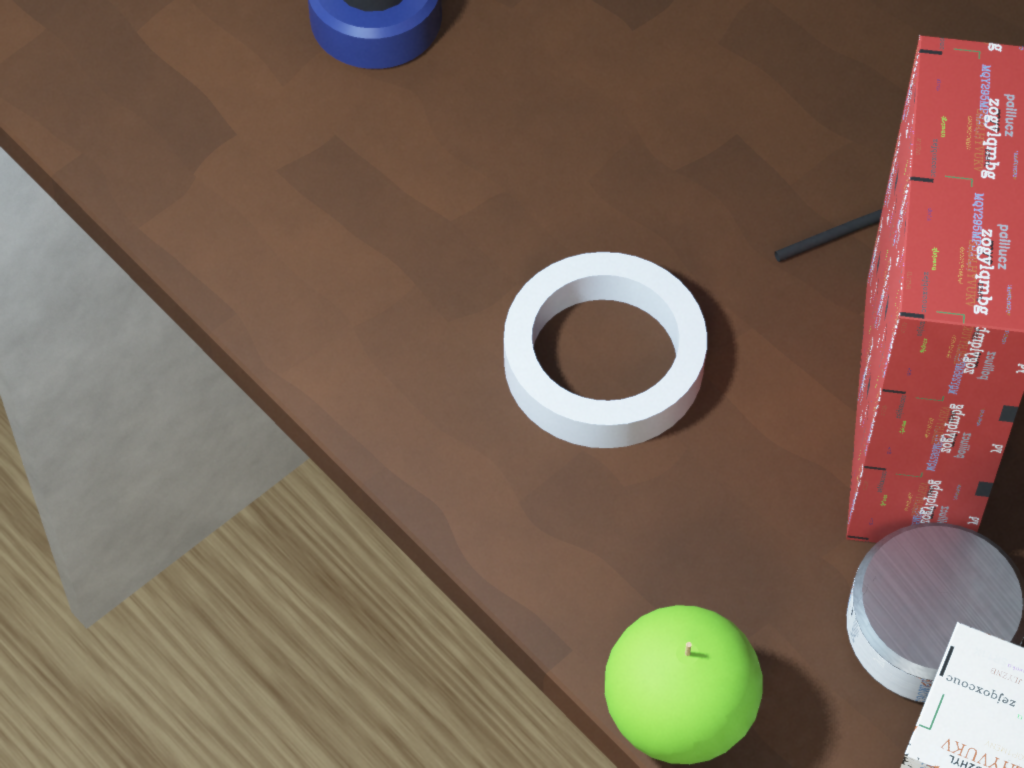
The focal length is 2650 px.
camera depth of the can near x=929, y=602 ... 4.2 feet.
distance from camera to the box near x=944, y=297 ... 3.8 feet.
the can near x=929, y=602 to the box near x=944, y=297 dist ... 0.6 feet.
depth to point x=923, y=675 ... 4.1 feet.
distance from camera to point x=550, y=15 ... 4.9 feet.
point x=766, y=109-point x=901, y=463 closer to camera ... Point x=901, y=463.
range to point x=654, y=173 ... 4.7 feet.
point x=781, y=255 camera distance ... 4.6 feet.
